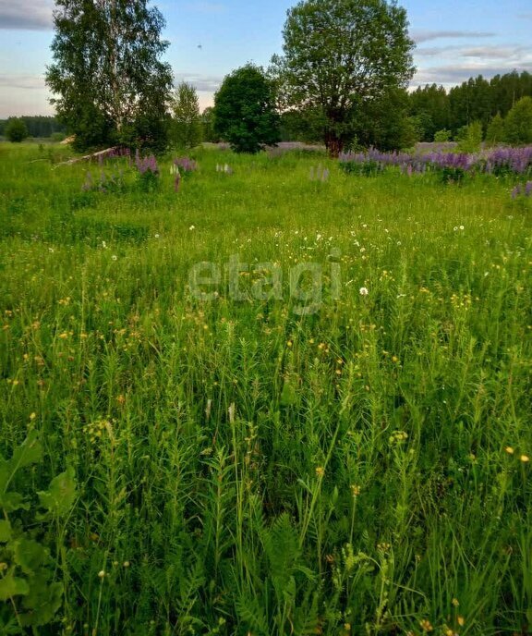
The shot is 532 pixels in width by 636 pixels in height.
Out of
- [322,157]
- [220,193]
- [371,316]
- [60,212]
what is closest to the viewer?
[371,316]

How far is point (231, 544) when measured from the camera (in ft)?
5.23

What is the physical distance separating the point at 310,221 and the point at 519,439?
21.0 ft

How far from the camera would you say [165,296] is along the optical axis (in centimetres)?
420

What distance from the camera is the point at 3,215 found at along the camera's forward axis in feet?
25.5

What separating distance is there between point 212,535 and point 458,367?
1.79m

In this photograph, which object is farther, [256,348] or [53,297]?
[53,297]

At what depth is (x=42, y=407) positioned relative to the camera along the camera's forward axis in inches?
87.7

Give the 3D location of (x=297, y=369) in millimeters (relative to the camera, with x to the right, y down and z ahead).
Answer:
(205, 329, 2812)

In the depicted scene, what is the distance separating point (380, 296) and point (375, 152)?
42.3ft

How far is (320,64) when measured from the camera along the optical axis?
24.5 meters

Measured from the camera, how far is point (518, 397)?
2.34 metres

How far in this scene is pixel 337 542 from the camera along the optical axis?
65.1 inches

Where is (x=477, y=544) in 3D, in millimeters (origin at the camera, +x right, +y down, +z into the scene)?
(772, 822, 1593)

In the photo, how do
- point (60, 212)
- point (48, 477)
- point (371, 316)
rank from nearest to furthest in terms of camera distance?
point (48, 477), point (371, 316), point (60, 212)

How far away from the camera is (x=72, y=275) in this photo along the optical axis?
4719 mm

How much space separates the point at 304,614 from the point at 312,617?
4 cm

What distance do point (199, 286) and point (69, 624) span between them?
3347 mm

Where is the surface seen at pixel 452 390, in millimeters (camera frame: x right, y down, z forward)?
(1075, 419, 2527)

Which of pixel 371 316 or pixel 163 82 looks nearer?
pixel 371 316

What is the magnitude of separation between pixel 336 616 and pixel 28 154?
1955 centimetres

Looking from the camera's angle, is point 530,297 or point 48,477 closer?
point 48,477

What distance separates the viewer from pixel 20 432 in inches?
84.3
